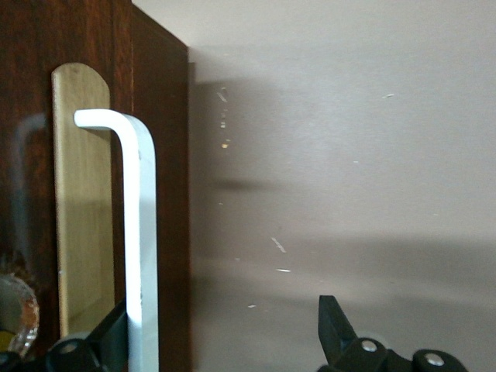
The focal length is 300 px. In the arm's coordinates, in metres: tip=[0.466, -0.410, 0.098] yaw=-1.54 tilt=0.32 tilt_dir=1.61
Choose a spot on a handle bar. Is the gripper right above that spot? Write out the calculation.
Handle bar: pixel (141, 233)
Where the gripper would land: (277, 248)
Offset right in the image ≈ -0.021 m
Offset up in the image ≈ 0.048 m
Image right, in the arm's axes = (cos(yaw), sin(yaw)) = (cos(-1.54), sin(-1.54)) = (0.031, -1.000)
Image up, in the arm's axes = (-sin(yaw), cos(yaw)) = (1.000, 0.031)
Move = offset right · image right + offset up · image up = -0.021 · (0.031, -1.000) + 0.048 · (1.000, 0.031) = (0.047, 0.022) m
Goal = tip + move = (0.466, -0.410) + (0.047, 0.022) = (0.513, -0.388) m
Length of the move = √(0.047² + 0.022²) = 0.052 m
Lined up (within 0.02 m)? 0.052 ≥ 0.02, so no
